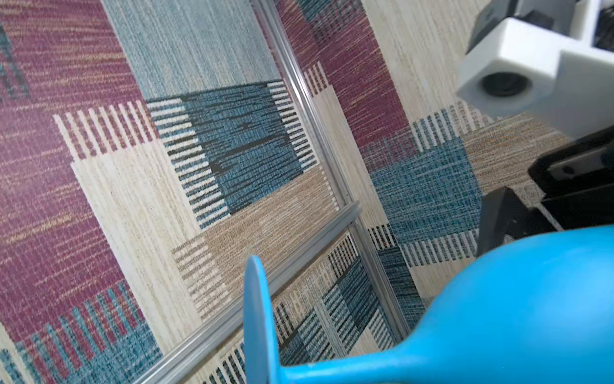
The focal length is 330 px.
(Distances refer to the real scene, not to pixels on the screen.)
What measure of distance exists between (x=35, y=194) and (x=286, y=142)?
1.650 ft

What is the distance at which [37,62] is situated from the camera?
0.41 metres

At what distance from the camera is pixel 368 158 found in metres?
0.82

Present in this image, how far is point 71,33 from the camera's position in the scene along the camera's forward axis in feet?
1.48

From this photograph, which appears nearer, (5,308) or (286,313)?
(5,308)

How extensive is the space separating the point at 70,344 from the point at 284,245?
0.41 m

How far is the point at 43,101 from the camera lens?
0.40 meters

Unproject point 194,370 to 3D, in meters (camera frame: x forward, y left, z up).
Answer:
(0.471, 0.173, -0.254)

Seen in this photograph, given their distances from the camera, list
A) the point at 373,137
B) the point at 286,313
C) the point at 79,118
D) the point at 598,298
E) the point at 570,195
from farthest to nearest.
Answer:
the point at 373,137 → the point at 286,313 → the point at 79,118 → the point at 570,195 → the point at 598,298

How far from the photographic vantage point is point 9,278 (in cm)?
33.2

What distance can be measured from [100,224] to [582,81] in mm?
484

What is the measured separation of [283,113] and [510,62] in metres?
0.67

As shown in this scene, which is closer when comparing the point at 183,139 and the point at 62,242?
the point at 62,242

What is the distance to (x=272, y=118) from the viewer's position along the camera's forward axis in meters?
0.76

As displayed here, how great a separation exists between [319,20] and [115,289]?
26.33 inches

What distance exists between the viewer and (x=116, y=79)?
0.49m

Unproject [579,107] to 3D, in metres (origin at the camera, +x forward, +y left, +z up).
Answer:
(0.178, -0.134, 0.038)

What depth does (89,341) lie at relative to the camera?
375 mm

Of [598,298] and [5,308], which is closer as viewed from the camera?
[598,298]

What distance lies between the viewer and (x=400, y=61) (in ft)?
2.35

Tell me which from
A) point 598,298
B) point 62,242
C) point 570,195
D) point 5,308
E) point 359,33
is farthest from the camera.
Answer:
point 359,33

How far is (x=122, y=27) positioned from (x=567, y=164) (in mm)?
588

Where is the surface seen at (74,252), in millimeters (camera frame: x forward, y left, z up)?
(387, 293, -71)
